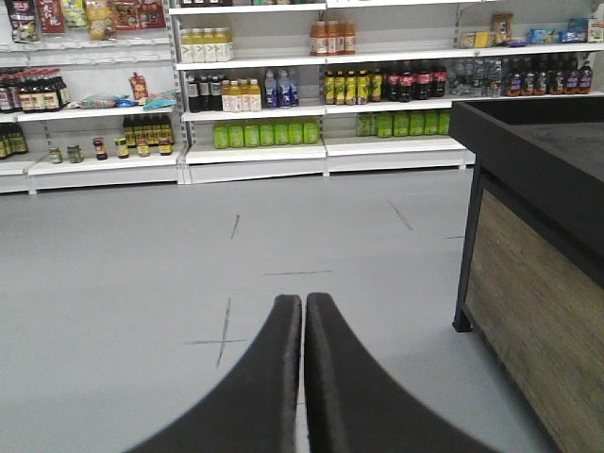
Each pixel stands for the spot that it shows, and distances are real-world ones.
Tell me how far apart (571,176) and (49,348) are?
1.573 metres

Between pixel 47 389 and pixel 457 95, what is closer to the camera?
pixel 47 389

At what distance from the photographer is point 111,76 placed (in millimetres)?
3071

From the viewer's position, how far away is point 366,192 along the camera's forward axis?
2.723 m

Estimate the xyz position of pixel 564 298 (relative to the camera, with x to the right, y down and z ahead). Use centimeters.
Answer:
(54.5, 17.8, 96.3)

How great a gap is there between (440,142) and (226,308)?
1.955m

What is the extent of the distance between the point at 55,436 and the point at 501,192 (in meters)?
1.321

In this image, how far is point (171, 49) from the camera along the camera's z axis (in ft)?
9.808

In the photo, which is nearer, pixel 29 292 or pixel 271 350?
pixel 271 350

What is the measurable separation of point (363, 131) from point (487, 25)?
1.039m

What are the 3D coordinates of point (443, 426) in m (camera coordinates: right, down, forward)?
(0.019, 0.029, 0.063)

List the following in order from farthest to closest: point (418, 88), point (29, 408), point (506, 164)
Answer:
point (418, 88) → point (29, 408) → point (506, 164)

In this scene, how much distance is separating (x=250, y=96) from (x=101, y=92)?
41.15 inches

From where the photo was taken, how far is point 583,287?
2.968 feet

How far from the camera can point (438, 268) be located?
1.922m

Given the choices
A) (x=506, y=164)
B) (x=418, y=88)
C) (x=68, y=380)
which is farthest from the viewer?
(x=418, y=88)

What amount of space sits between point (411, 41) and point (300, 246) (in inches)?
68.96

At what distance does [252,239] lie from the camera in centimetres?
222.6

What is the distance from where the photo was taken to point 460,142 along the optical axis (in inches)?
50.94

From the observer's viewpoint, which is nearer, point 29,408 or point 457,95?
point 29,408

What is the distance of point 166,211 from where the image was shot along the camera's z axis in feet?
8.434

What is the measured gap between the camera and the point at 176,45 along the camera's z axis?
2984 millimetres

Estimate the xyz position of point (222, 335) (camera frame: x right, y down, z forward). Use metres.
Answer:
(-0.258, 0.416, 1.578)
